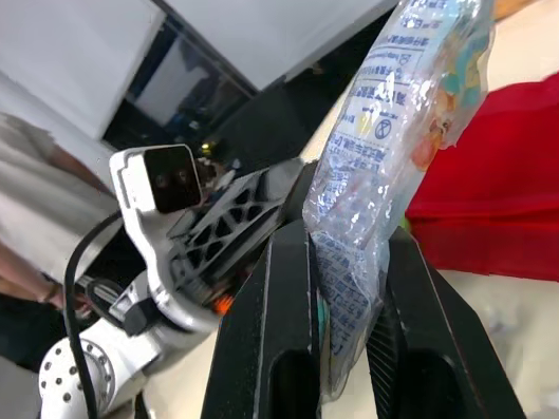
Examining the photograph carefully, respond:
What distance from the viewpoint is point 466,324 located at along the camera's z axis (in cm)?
6.1

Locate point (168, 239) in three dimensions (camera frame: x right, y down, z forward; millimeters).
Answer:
(-62, 17, 235)

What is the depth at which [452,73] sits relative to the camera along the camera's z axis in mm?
68

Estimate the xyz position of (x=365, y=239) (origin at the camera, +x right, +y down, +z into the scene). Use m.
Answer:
(0.014, 0.005, 0.067)

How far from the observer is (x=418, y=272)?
67 millimetres

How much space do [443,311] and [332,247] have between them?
0.021 metres

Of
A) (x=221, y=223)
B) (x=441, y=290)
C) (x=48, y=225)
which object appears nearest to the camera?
(x=441, y=290)

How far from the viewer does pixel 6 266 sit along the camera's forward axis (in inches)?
43.43

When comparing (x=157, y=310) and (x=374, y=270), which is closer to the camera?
(x=374, y=270)

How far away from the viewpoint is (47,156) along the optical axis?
1250mm

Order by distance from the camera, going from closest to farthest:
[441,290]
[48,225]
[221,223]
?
1. [441,290]
2. [221,223]
3. [48,225]

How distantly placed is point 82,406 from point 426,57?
29.3 cm

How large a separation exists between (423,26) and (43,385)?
31.0 cm

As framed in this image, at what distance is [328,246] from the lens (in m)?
0.073

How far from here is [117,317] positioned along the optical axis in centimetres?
25.2

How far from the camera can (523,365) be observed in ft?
0.670

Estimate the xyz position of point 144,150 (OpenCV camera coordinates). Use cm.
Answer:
(-7.5, -3.3, 23.1)

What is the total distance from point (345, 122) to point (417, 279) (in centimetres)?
3.2

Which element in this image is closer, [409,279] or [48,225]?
[409,279]

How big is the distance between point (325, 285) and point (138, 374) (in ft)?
0.754

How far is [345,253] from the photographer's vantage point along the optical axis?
0.070 m

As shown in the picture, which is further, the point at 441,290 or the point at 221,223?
the point at 221,223

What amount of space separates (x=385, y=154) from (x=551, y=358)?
0.191 metres
